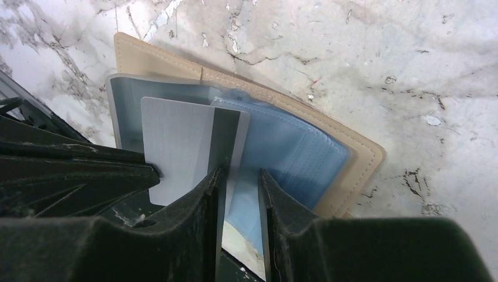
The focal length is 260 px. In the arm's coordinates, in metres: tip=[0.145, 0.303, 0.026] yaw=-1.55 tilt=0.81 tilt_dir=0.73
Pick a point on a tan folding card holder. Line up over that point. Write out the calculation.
Tan folding card holder: pixel (142, 60)
Going straight down, the gripper lands at: (243, 173)
Gap right in the picture: about -0.059 m
Gap up in the picture: about 0.065 m
Picture right, in the arm's axes = (cos(yaw), sin(yaw)) = (cos(-1.55), sin(-1.55)) = (0.021, -1.000)
Picture up, in the arm's axes = (-sin(yaw), cos(yaw)) = (1.000, 0.021)
Move = gap right * picture right + gap up * picture up = -0.059 * (0.021, -1.000) + 0.065 * (1.000, 0.021) = (0.064, 0.060) m
New position = tip + move = (0.145, 0.303) + (0.064, 0.060) = (0.209, 0.363) m
Length of the move = sqrt(0.064^2 + 0.060^2) = 0.088 m
Lined up to begin with (within 0.02 m)? 0.088 >= 0.02, so no
